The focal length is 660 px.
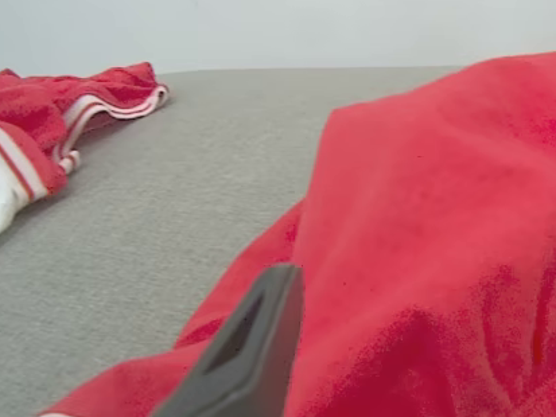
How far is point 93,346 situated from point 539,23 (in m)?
0.475

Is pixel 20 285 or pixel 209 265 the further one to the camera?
pixel 20 285

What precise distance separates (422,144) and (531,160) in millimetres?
34

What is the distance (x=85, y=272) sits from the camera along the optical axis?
0.346 meters

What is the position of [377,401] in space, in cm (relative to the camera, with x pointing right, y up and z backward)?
(2.4, -4.7, -15.6)

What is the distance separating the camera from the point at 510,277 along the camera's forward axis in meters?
0.160

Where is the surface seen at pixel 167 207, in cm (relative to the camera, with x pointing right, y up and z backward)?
(-5.4, 0.0, -37.1)

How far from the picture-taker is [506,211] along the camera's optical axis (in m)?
0.176

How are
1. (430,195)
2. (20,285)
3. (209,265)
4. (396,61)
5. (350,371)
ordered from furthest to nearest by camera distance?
(396,61), (20,285), (209,265), (430,195), (350,371)

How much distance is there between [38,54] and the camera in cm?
106.5

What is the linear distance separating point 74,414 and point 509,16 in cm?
52.7

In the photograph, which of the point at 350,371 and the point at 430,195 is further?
the point at 430,195

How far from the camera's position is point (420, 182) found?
0.193 meters

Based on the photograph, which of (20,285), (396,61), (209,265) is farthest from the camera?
(396,61)

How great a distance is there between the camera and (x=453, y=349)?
0.505ft

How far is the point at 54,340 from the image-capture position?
0.309m

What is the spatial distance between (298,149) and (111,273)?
11.9 centimetres

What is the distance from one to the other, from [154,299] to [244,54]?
1.831ft

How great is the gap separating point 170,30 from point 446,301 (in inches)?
30.44

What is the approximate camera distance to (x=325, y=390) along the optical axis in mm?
155

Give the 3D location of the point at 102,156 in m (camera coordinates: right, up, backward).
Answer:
(-0.108, 0.033, -0.479)

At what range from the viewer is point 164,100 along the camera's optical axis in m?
0.547

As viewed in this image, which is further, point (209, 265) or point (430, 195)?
point (209, 265)
